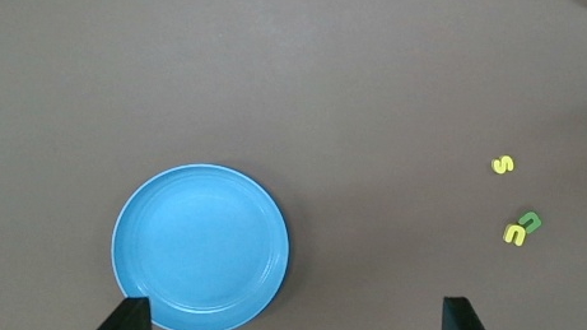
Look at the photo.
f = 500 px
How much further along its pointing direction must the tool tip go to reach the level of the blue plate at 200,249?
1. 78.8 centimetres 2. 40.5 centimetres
2. 40.5 centimetres
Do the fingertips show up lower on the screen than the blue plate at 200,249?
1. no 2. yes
2. yes
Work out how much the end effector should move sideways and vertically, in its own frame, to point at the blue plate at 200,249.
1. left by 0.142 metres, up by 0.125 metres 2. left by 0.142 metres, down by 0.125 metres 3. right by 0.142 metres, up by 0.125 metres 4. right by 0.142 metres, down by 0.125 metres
2. left by 0.142 metres, down by 0.125 metres
